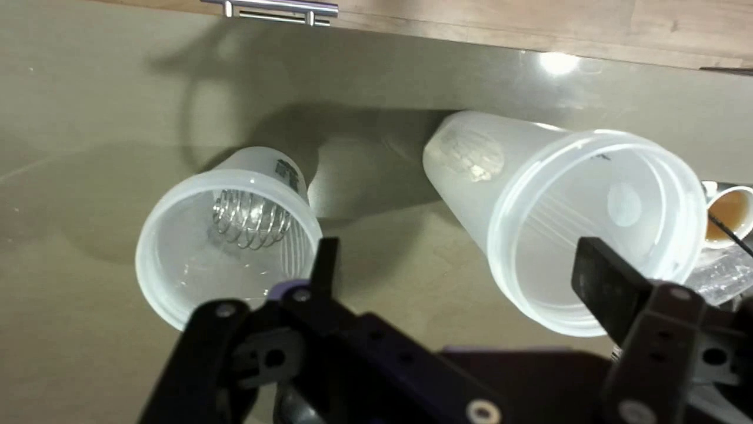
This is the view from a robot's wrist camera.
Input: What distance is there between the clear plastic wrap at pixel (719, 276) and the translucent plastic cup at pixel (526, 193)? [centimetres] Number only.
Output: 64.2
